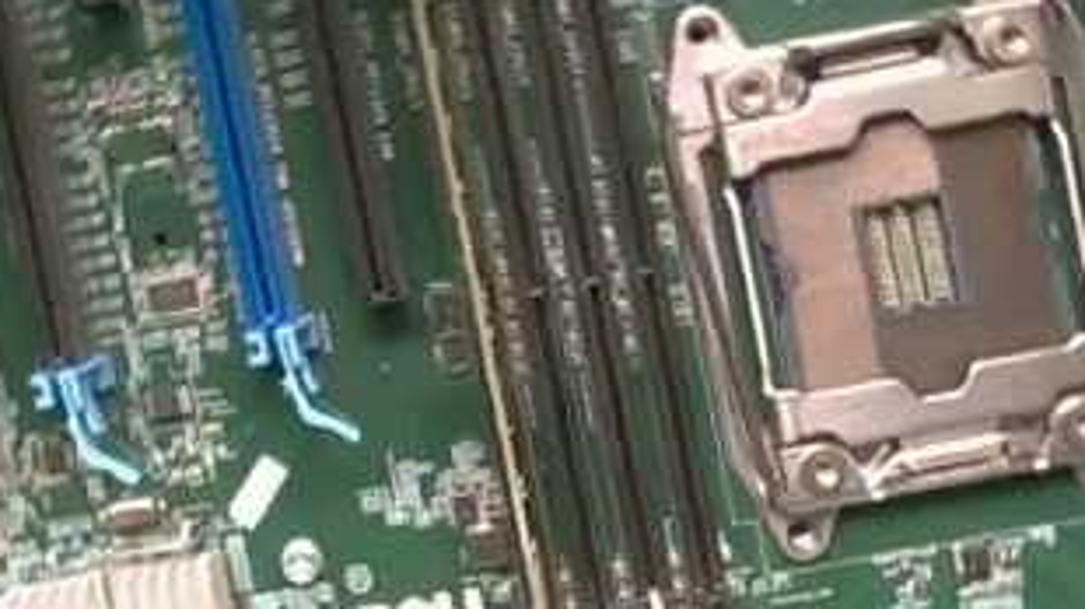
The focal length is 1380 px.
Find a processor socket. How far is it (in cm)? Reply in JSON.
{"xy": [901, 190], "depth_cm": 24.7}
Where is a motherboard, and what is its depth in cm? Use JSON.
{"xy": [474, 68], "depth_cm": 25.4}
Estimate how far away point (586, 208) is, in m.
0.251
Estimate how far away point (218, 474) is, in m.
0.264
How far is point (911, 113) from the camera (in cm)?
24.5
